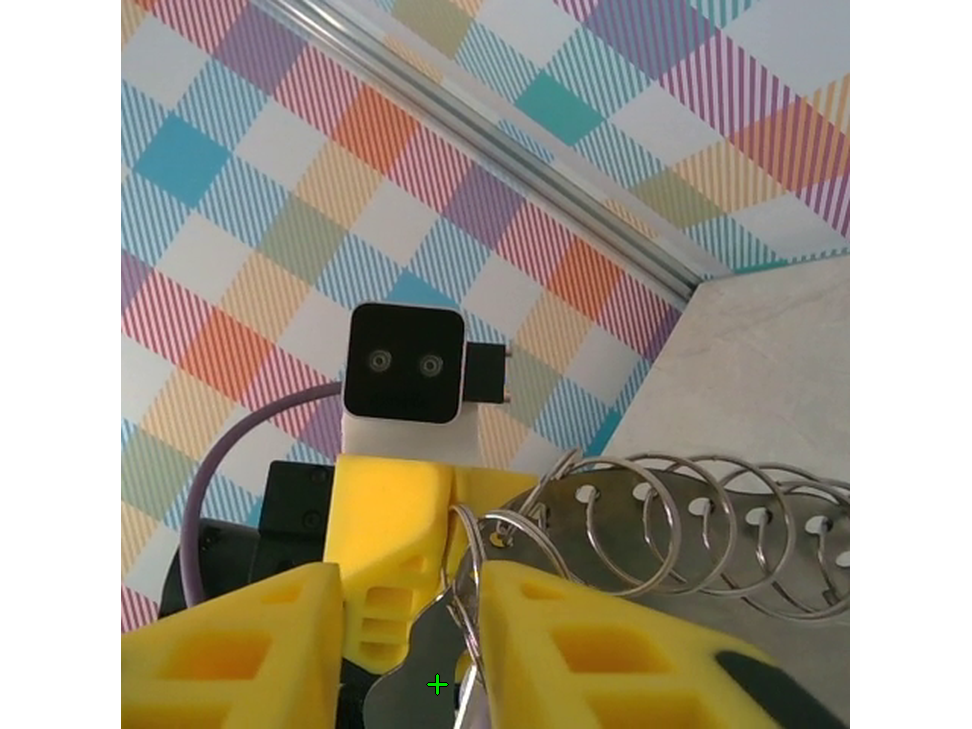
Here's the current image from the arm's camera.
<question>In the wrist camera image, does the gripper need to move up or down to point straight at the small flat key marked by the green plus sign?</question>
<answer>down</answer>
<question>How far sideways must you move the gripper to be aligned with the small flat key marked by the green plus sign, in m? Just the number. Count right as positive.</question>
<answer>0.007</answer>
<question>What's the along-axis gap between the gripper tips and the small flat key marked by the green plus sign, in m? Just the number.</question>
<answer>0.021</answer>
